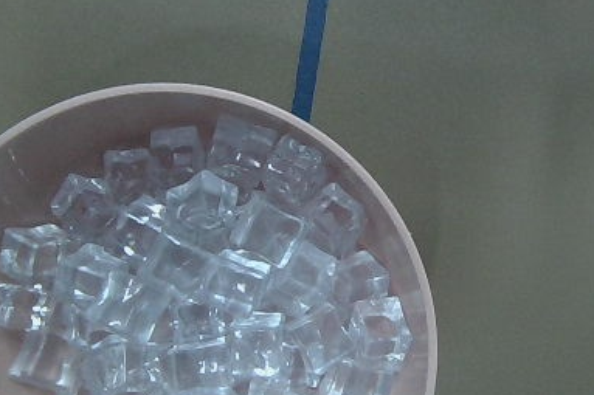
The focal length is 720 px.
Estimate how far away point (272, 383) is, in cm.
31.5
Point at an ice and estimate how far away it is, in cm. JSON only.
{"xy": [30, 254], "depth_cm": 31.0}
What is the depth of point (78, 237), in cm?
31.7
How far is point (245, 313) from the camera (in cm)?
31.1
